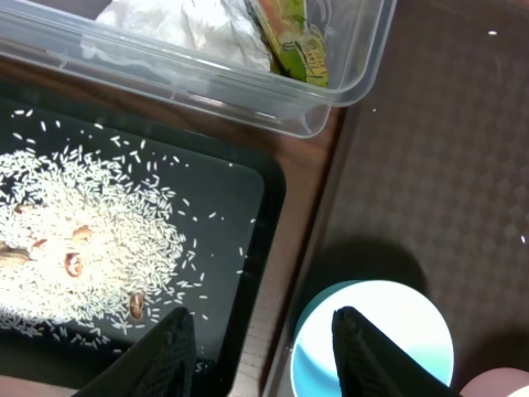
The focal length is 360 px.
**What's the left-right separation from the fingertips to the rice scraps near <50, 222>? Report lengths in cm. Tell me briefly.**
From here, 15.8 centimetres to the left.

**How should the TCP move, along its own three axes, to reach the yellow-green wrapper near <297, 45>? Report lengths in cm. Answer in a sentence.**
Head 2.3 centimetres to the right, 6.0 centimetres up and 17.2 centimetres forward.

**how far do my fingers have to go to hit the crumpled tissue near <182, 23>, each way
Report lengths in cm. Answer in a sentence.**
Travel 5.7 centimetres to the left, 7.3 centimetres up and 21.7 centimetres forward.

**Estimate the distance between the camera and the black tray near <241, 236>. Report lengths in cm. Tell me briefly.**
It's about 28.6 centimetres away.

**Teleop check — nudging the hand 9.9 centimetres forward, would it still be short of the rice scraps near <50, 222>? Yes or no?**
yes

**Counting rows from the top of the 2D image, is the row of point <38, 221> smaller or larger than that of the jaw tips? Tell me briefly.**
The row number is smaller for point <38, 221>.

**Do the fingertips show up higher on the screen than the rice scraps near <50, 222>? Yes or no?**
No.

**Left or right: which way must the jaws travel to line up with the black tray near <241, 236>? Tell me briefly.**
Looks like left.

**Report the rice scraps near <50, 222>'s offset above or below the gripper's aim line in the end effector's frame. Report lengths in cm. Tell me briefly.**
Move the gripper 6.1 centimetres down.

